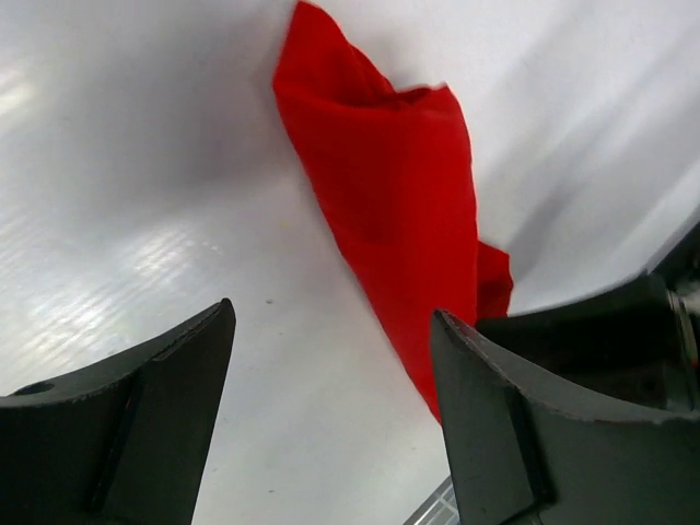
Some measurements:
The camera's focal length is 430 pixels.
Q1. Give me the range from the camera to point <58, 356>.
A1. About 18.7 cm from the camera.

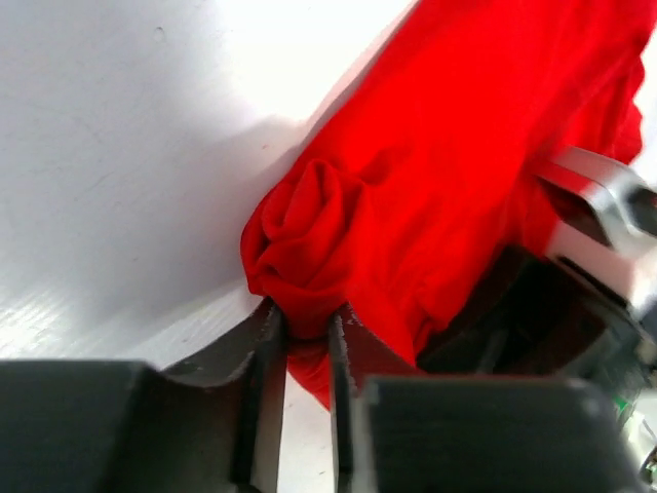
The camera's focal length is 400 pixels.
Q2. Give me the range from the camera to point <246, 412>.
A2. About 6.5 cm from the camera.

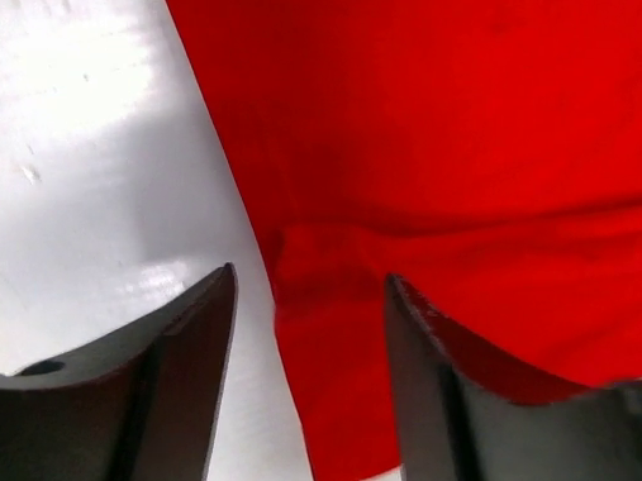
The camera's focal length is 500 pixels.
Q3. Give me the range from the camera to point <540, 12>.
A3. About 17.8 cm from the camera.

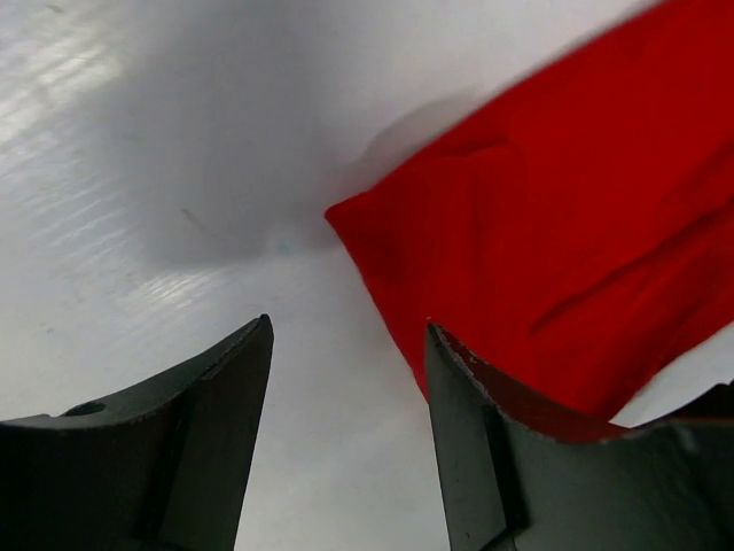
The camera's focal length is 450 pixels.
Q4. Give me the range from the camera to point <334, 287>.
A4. About 19.3 cm from the camera.

